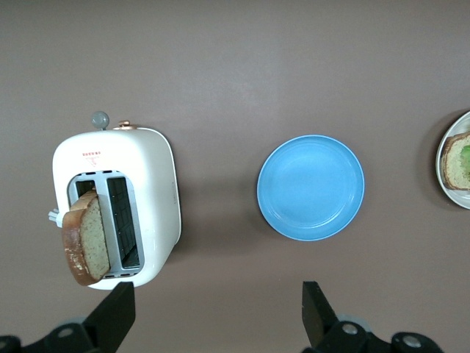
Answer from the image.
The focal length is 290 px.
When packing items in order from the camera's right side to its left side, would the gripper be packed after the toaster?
no
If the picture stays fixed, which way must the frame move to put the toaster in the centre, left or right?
left
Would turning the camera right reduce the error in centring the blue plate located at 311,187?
yes
